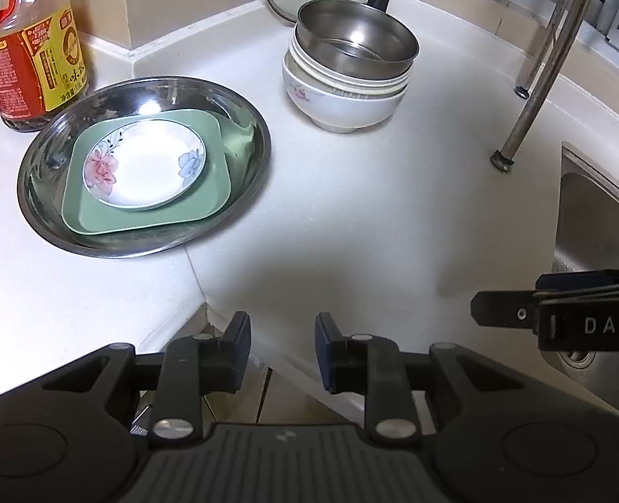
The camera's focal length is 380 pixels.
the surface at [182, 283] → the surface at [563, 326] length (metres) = 0.231
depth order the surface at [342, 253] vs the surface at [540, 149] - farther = surface at [540, 149]
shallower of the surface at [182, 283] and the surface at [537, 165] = surface at [182, 283]
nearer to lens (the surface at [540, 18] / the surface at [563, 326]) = surface at [563, 326]
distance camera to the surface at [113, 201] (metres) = 0.268
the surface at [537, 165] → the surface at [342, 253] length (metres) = 0.314
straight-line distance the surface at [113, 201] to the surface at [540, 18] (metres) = 0.716
